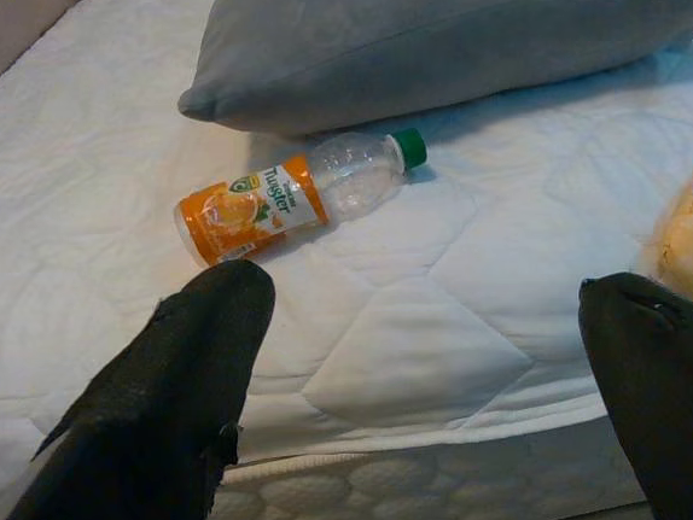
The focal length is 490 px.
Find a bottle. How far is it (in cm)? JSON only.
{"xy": [336, 183], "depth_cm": 38.2}
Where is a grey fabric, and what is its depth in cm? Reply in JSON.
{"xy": [314, 47], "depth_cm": 34.2}
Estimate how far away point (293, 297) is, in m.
0.35
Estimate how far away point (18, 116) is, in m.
0.69
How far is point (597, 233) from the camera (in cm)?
32.8
